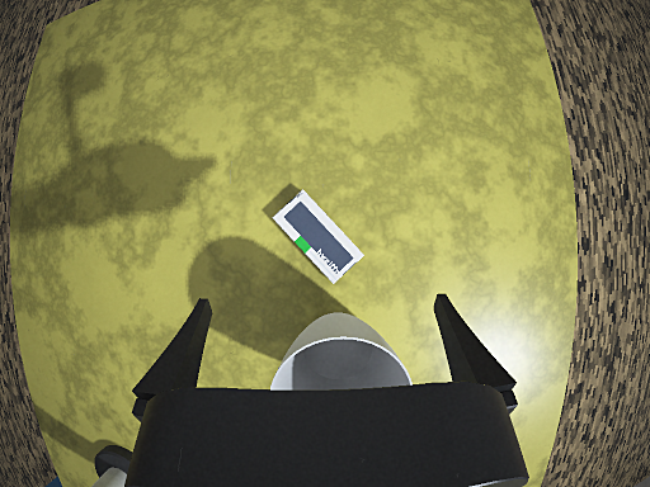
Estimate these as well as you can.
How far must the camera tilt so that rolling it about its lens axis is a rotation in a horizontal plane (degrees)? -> 1
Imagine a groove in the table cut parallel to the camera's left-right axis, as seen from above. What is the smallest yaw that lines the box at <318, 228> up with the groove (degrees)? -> 47
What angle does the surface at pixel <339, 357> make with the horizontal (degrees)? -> 0
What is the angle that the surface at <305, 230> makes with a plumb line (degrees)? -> 90
